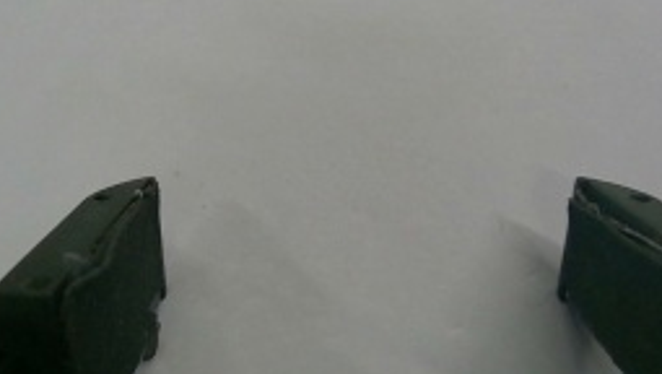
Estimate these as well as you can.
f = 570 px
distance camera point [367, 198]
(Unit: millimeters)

Roughly 120mm from the viewpoint.

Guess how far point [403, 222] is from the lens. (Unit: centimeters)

It's about 11.8cm away.

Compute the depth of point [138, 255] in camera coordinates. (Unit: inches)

It's 3.2in away.

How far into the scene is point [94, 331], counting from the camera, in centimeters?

Somewhere near 6.5cm.

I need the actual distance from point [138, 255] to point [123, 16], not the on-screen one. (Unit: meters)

Around 0.083m.

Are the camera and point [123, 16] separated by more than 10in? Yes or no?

No

